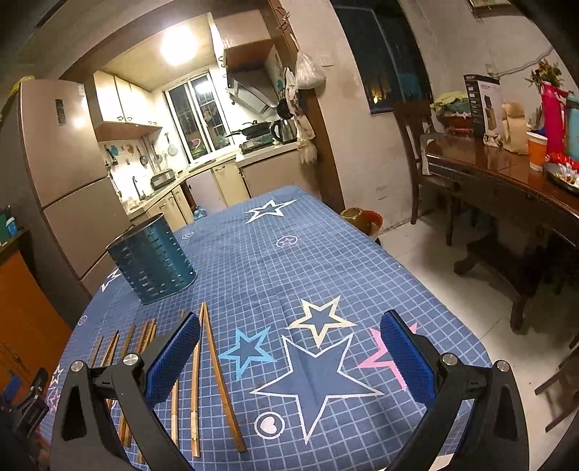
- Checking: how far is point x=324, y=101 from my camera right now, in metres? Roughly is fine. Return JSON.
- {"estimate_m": 1.15}
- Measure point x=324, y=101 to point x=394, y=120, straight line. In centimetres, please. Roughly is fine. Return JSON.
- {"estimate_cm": 57}
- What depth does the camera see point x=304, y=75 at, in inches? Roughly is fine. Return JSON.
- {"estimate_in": 40}
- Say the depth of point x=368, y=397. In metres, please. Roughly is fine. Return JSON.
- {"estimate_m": 0.15}
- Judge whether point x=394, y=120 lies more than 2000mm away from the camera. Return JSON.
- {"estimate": false}
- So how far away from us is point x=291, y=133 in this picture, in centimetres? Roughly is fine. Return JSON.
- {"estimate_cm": 158}
